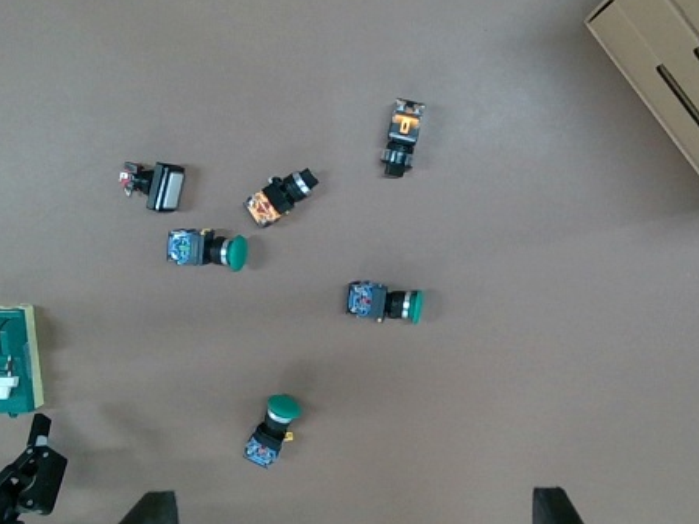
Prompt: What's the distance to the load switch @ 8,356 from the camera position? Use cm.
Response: ~68.0 centimeters

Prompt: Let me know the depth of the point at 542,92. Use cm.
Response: ~61.5 centimeters

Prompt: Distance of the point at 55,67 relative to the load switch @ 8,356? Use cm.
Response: ~31.7 centimeters

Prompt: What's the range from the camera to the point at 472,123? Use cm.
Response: ~62.8 centimeters

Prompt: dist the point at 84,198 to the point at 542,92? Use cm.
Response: ~50.8 centimeters

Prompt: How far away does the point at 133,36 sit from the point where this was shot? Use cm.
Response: ~65.9 centimeters

